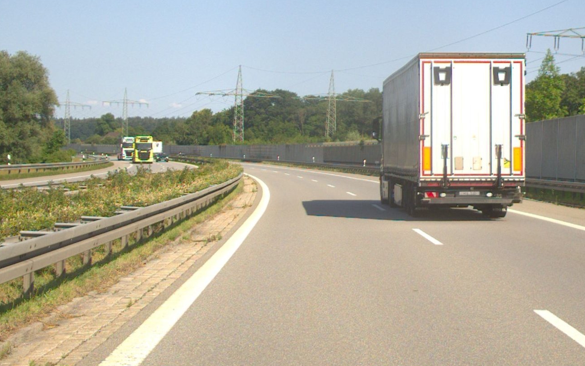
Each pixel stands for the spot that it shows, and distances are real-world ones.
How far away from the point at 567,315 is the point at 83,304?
4.95 m

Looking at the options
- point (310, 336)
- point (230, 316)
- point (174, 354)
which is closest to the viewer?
point (174, 354)

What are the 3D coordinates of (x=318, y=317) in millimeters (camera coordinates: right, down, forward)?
(249, 1293, 14931)

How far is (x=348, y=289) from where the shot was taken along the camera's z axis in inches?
718

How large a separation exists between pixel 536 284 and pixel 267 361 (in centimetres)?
780

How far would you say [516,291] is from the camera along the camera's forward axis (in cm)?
1781

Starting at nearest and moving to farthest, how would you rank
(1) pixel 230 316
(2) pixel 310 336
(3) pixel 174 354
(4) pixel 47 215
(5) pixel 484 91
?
(3) pixel 174 354 < (2) pixel 310 336 < (1) pixel 230 316 < (4) pixel 47 215 < (5) pixel 484 91

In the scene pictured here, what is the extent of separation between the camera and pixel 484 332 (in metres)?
13.8

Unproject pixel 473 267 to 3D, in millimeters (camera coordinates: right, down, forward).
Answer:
(2573, 1189, 21821)

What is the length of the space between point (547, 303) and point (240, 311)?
3332 mm

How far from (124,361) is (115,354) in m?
0.49

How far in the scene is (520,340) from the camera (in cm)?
1308

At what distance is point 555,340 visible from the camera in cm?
1315

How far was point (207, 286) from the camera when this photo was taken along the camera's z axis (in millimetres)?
18444

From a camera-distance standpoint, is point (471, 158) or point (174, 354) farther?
point (471, 158)

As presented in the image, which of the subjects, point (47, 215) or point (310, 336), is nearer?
point (310, 336)

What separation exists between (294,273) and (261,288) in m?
1.99

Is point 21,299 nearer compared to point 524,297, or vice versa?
point 21,299

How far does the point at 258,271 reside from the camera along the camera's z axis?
21.2m

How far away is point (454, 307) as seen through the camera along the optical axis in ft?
53.1

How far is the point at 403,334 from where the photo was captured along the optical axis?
1351cm

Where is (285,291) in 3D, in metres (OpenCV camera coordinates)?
(-0.08, 1.23, 17.73)

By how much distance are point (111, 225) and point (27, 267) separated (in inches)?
253
